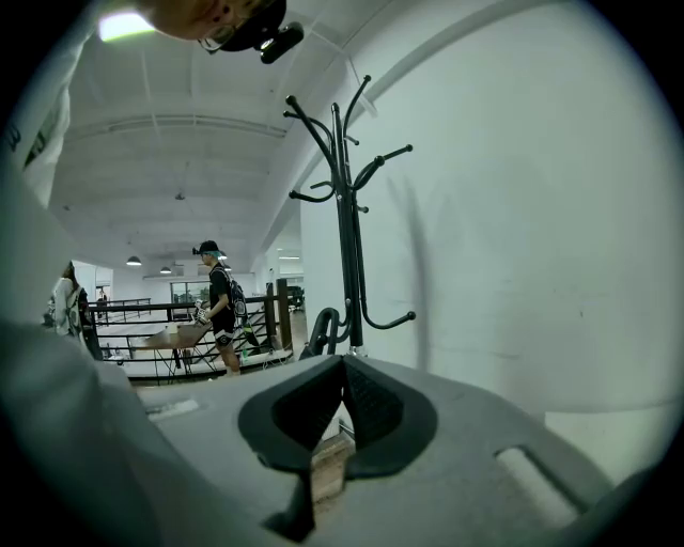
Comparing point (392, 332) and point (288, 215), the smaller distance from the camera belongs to point (392, 332).
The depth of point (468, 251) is 0.41 m.
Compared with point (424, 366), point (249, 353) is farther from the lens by 1.82 m.
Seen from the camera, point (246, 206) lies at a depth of 4.20 m.
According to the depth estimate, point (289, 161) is 1.93 m from the camera.
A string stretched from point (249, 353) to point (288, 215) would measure 2.35 m.
